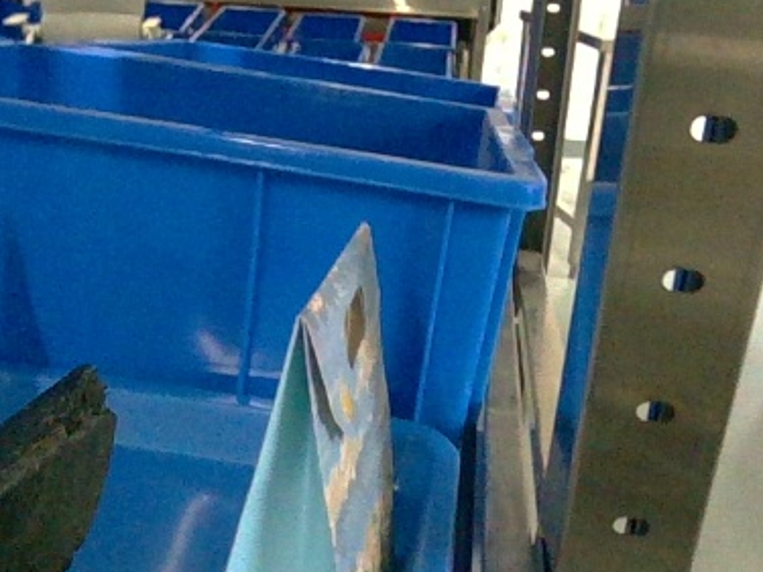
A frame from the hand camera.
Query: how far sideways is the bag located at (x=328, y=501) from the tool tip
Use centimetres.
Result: Probably 2.3 centimetres to the left.
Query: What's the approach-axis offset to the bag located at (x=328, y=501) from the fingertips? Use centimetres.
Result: 8.5 centimetres from the fingertips.
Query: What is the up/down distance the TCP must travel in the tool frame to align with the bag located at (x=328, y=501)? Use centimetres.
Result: 12.1 centimetres down in the tool frame.
